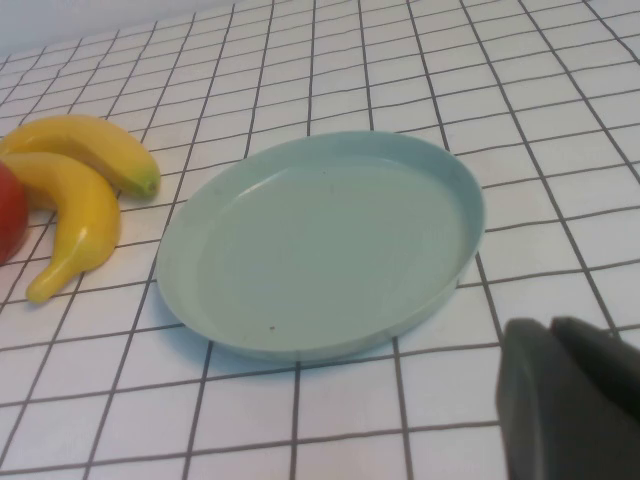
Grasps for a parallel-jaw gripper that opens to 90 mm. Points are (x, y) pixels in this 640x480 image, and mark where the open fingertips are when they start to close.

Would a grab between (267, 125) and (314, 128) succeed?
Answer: No

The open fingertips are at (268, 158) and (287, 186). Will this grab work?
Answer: Yes

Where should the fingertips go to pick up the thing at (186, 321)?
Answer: [[386, 311], [412, 366]]

